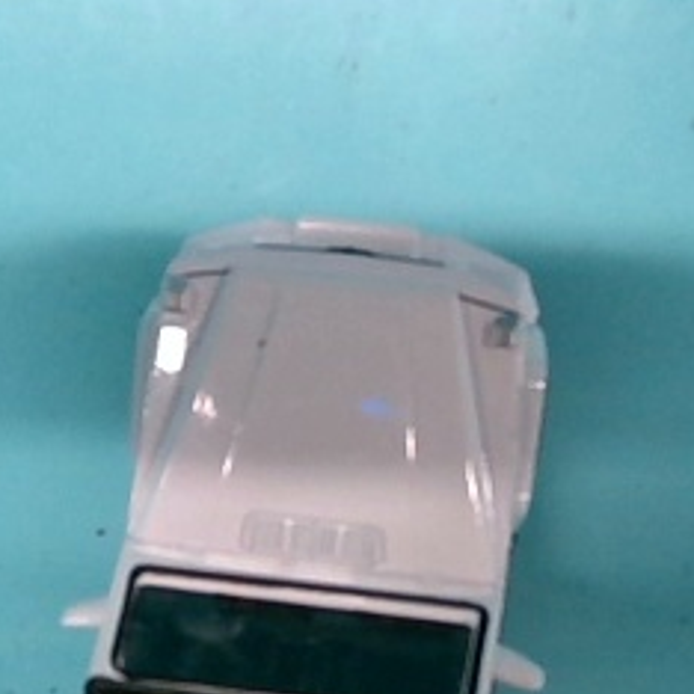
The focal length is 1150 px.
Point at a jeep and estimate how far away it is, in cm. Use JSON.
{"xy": [306, 624], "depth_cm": 12.8}
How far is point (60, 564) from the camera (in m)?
0.18
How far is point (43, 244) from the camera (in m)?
0.17
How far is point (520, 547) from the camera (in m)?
0.18
